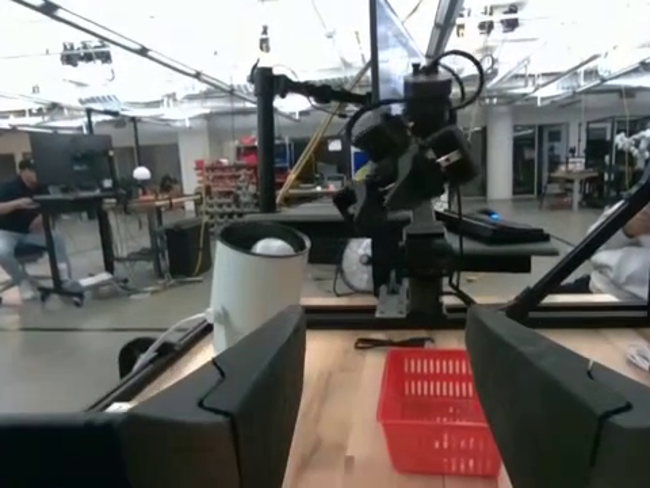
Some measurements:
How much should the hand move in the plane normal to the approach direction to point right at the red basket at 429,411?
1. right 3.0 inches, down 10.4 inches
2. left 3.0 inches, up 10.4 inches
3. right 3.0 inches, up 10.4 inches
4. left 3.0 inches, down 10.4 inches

1.

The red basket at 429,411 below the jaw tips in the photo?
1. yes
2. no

1.

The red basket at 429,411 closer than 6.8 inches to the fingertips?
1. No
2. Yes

1.

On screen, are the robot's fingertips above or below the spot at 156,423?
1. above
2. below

1.

